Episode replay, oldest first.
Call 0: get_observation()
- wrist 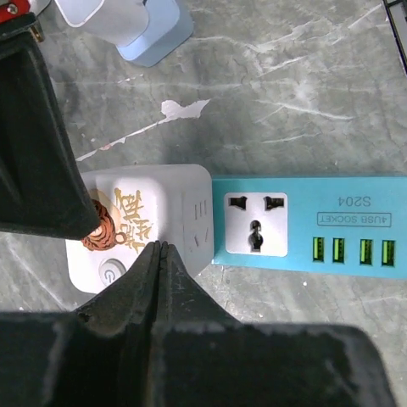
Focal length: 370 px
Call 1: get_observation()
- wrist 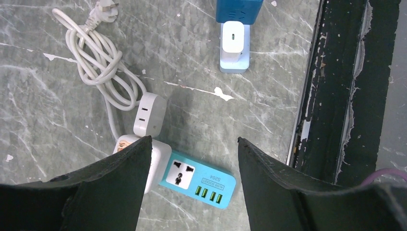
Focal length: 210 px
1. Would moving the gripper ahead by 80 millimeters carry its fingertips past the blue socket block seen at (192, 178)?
yes
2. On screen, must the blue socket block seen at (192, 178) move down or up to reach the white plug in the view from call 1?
up
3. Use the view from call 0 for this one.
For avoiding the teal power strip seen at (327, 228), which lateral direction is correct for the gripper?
left
